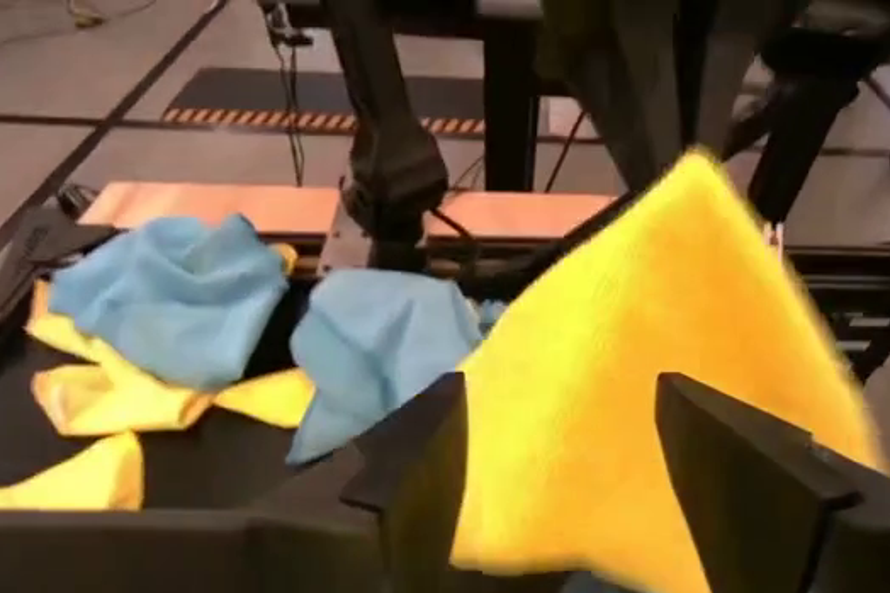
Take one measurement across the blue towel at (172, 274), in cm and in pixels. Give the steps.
Actual size ~ 15.1 cm
Edge pixels: (129, 360), (200, 222)
Size in pixels = sqrt((200 - 129)**2 + (360 - 222)**2) = 155 px
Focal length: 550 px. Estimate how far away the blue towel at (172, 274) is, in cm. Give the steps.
Distance from the camera = focal length * actual size / size in pixels = 550 * 15.1 / 155 = 53.6 cm
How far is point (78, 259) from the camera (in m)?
0.570
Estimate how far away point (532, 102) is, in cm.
89.2
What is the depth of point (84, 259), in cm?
54.6
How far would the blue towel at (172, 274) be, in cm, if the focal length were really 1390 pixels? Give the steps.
Distance from the camera = focal length * actual size / size in pixels = 1390 * 15.1 / 155 = 135.4 cm
